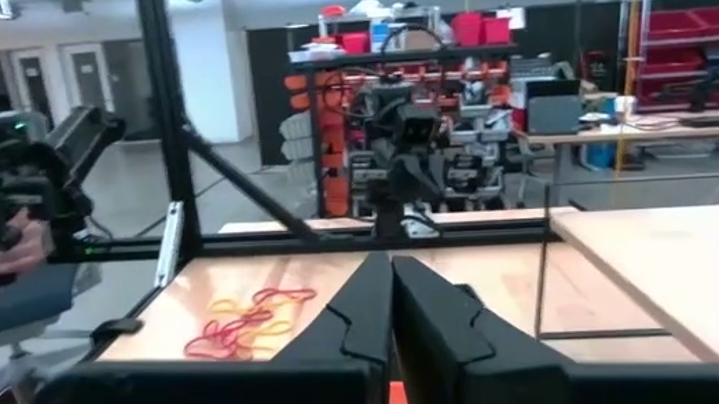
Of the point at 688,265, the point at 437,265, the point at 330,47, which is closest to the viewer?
the point at 688,265

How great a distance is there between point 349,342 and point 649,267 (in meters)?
0.35

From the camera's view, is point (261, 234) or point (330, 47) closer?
point (261, 234)

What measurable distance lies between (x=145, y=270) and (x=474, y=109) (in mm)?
1886

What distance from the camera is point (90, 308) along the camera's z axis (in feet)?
5.57

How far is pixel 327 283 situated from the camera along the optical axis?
0.68 m

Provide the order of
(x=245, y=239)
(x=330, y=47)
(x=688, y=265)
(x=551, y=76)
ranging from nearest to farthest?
(x=688, y=265) → (x=245, y=239) → (x=551, y=76) → (x=330, y=47)

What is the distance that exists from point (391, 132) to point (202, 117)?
12.522 ft

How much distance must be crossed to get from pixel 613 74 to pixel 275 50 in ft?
9.52

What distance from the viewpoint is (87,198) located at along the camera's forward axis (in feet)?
2.69

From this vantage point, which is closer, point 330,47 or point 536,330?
point 536,330

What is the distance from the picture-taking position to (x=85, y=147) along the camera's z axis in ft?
2.72

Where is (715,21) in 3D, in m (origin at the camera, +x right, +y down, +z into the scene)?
(2.790, -1.419, 3.506)

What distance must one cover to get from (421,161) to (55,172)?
2.069 feet

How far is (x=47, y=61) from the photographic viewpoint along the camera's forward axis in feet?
12.59

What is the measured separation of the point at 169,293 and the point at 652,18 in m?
4.13

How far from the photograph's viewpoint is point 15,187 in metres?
0.65

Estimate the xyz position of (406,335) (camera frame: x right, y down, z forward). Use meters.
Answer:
(0.009, 0.026, 0.086)

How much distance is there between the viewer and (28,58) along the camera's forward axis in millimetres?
3828

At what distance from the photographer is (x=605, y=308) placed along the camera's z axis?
1.843 ft

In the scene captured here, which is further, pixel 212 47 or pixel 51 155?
pixel 212 47

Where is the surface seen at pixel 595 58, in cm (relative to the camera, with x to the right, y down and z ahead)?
(204.3, -124.3, 385.0)

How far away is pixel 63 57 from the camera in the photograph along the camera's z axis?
383.1 centimetres
